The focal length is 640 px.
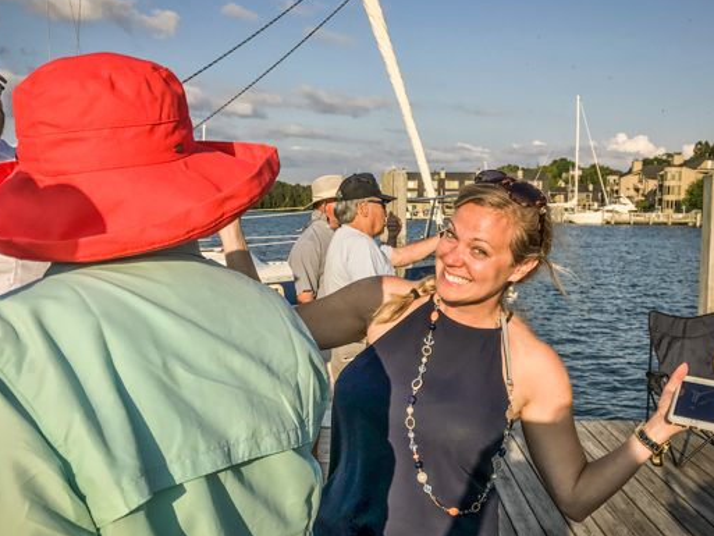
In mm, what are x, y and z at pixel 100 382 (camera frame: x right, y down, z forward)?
(-306, 136, 764)

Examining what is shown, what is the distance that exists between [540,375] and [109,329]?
1.55 metres

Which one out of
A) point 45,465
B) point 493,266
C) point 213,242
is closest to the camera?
point 45,465

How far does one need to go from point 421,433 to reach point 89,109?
1.36 metres

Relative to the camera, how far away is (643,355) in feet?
53.3

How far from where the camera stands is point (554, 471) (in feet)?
6.59

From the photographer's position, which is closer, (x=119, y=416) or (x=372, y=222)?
(x=119, y=416)

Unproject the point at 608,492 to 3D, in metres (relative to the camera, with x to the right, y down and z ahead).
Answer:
(0.75, 0.67, 1.93)

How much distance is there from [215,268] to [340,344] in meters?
1.36

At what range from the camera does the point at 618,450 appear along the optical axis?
196 centimetres

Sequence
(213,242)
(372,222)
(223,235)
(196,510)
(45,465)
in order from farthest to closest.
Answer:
1. (213,242)
2. (372,222)
3. (223,235)
4. (196,510)
5. (45,465)

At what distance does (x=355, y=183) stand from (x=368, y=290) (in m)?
2.26

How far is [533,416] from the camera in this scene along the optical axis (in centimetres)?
203

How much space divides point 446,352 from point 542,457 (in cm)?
44

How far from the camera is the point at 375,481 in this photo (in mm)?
1915

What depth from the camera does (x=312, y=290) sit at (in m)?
5.61

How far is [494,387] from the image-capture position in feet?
6.54

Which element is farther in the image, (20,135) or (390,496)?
(390,496)

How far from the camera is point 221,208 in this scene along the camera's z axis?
101 cm

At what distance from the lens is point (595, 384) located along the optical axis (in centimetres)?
1339

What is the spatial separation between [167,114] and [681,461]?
16.6 feet

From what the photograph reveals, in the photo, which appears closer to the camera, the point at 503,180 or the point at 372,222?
the point at 503,180

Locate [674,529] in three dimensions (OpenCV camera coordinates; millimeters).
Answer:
(1893, 1562, 3874)
